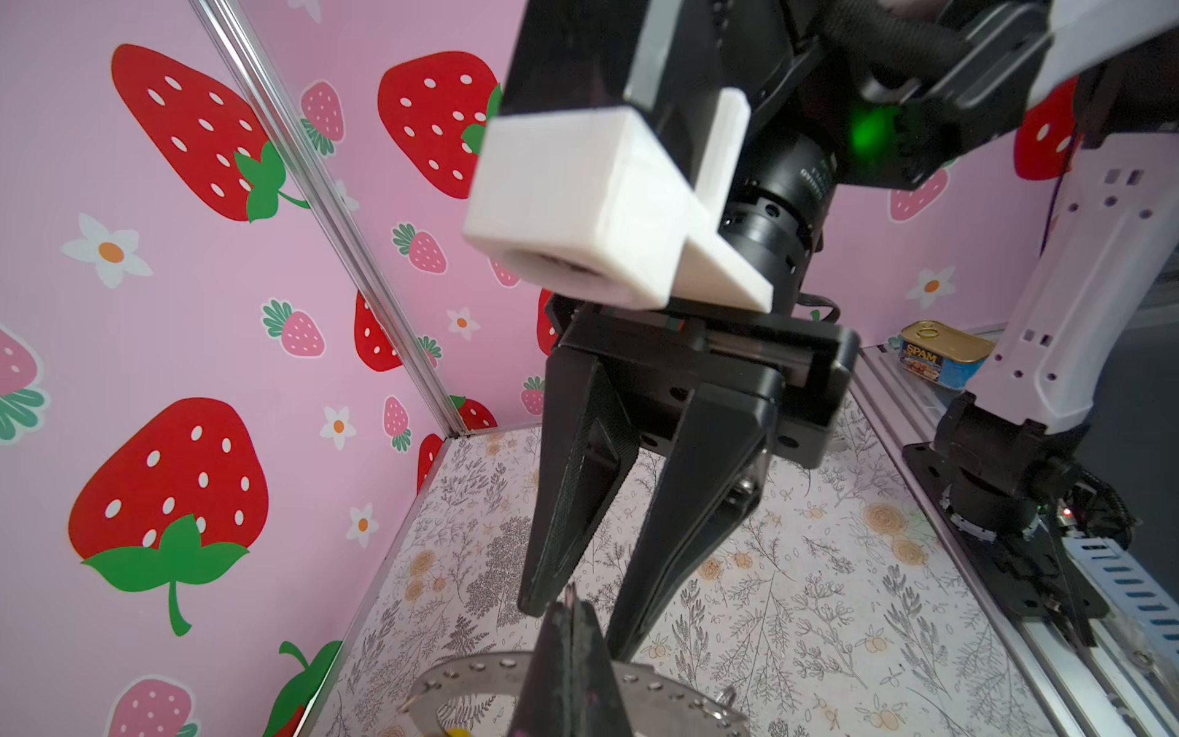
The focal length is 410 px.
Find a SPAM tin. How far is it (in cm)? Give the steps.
Pixel: (944, 355)
Edge pixels: (928, 380), (948, 327)
Size in pixels = sqrt((948 - 928)^2 + (380 - 327)^2) = 57 px
True size ≈ 7.6 cm
Distance from the camera = focal length * true size / size in pixels = 410 * 7.6 / 57 = 54.7 cm
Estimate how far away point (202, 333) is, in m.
0.479
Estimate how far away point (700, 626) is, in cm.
44.1
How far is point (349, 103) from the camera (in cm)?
57.8
